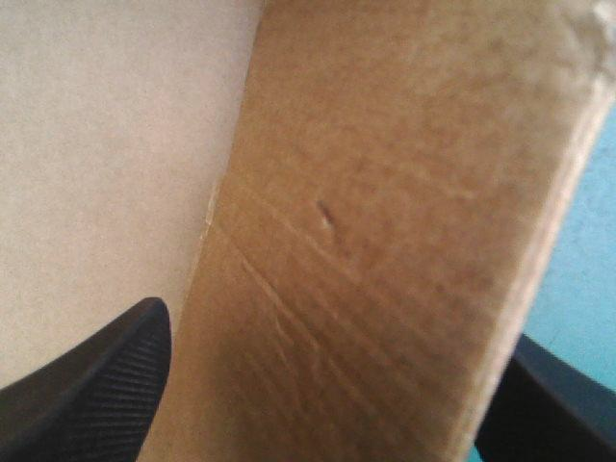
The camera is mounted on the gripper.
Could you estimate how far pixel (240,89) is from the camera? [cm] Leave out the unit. 16.2
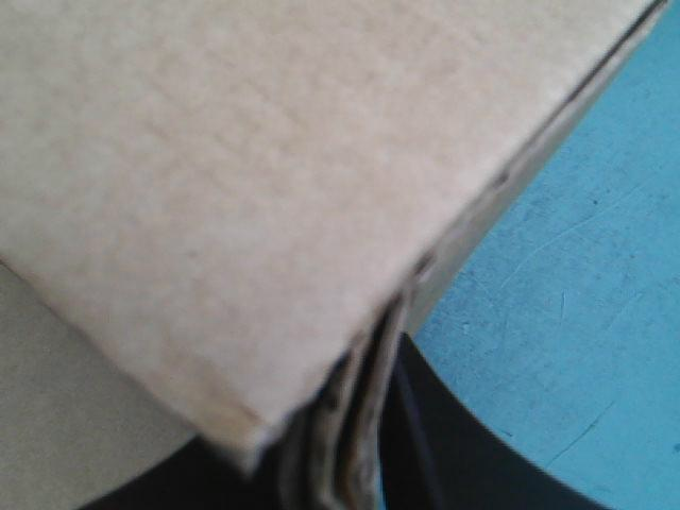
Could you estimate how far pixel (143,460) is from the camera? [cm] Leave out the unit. 22.8
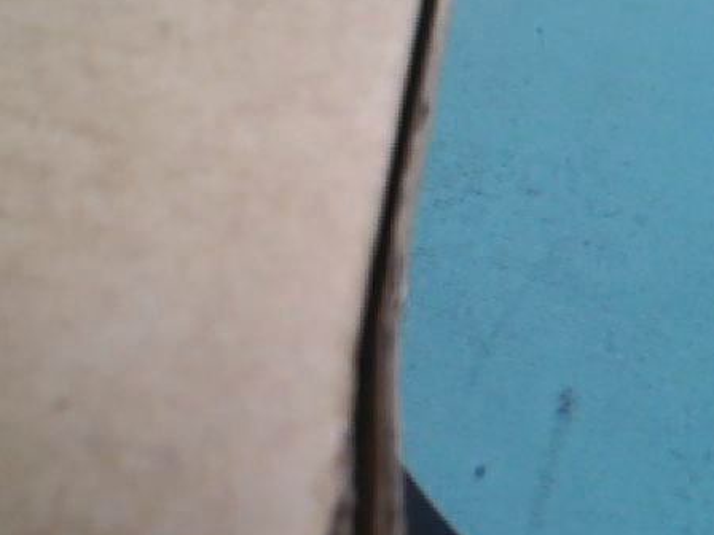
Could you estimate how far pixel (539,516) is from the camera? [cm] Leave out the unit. 25.4
